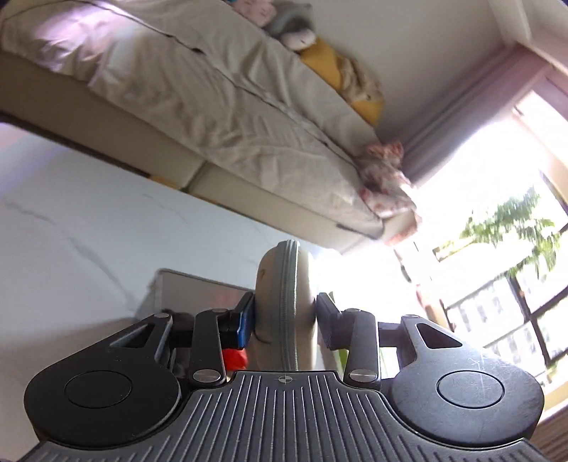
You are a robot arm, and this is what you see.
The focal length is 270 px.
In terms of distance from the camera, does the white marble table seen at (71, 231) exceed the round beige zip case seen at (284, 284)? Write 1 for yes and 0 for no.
1
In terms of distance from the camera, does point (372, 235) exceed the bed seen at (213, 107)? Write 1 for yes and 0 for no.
1
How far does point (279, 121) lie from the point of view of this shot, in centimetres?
114.2 centimetres
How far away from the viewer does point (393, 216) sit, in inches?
58.4 inches
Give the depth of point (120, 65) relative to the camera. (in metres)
0.590 metres
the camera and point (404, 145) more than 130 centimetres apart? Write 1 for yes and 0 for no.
1
